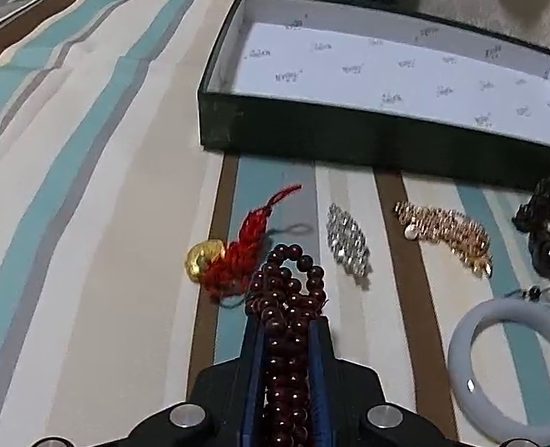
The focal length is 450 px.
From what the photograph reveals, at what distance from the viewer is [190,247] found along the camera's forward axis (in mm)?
191

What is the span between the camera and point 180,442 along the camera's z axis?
0.223ft

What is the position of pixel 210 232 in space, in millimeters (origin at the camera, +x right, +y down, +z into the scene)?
(-29, 4, 198)

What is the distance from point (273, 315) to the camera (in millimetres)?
126

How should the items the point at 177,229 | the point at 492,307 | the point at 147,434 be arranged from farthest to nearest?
the point at 177,229 > the point at 492,307 > the point at 147,434

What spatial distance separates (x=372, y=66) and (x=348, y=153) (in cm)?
14.5

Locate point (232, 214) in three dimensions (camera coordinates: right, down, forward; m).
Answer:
(-0.020, -0.004, 0.208)

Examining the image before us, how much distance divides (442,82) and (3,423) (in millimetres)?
370

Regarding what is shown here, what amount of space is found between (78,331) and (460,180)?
217 millimetres

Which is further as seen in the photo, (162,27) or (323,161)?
(162,27)

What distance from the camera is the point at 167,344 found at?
0.157 meters

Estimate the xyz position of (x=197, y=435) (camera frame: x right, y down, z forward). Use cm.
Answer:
(-1.4, 3.7, 7.1)

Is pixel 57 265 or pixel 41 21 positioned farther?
pixel 41 21

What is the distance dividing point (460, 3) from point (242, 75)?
35.87 inches

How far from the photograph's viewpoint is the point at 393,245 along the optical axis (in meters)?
0.205

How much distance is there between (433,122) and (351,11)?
0.211 m

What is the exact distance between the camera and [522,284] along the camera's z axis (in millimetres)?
195

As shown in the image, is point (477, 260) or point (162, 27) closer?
point (477, 260)

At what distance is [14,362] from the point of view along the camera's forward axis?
141 millimetres

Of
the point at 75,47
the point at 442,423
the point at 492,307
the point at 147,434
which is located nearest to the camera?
the point at 147,434

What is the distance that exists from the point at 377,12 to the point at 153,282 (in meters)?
0.328

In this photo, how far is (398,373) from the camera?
0.157m

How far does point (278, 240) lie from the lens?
19.9 centimetres
